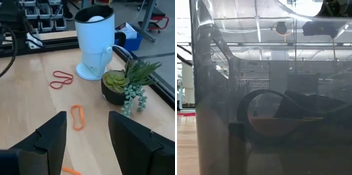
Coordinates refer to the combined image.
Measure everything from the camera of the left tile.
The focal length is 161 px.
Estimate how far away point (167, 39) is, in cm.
277.4
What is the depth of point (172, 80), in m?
1.901
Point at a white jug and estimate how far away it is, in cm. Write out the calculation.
Location: (94, 42)
Opposite edges: (78, 43), (114, 42)
Apparent span = sqrt((114 - 78)^2 + (43 - 42)^2) = 36 px
Actual span: about 10.0 cm
Depth = focal length * actual span / apparent span = 161 * 10.0 / 36 = 44.7 cm
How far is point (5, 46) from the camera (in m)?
0.617
